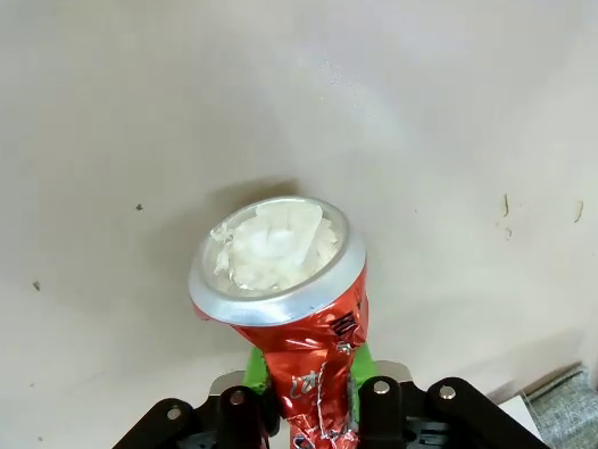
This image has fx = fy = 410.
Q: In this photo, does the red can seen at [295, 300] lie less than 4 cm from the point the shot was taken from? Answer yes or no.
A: No
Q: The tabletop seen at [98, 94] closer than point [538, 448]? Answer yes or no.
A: No
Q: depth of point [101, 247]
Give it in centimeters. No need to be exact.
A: 13 cm
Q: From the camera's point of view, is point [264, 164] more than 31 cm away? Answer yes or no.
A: No
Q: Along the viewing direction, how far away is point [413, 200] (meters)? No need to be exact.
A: 0.15 m
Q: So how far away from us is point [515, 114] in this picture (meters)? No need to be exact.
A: 0.15 m
